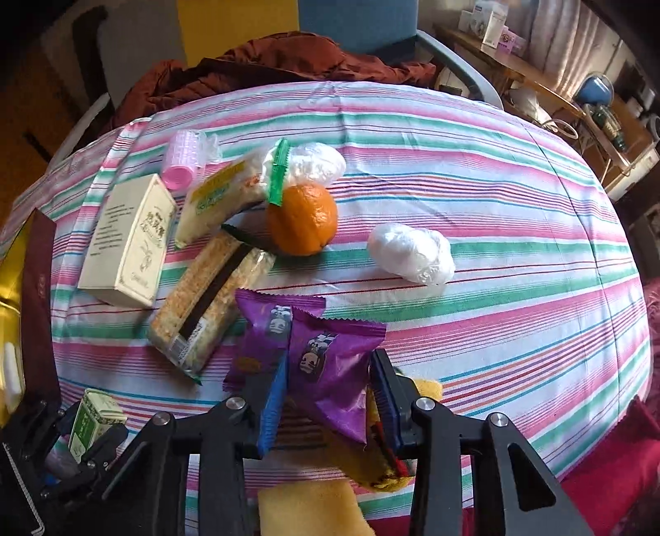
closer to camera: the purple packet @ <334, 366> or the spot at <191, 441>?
The spot at <191, 441> is nearer the lens.
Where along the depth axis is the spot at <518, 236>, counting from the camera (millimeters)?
Estimated at 197 millimeters.
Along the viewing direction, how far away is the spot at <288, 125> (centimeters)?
About 23.8 centimeters from the camera.
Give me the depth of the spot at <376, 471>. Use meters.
Roughly 0.094 meters.
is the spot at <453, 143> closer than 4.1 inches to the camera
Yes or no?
no
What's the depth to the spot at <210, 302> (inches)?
Around 6.0 inches.
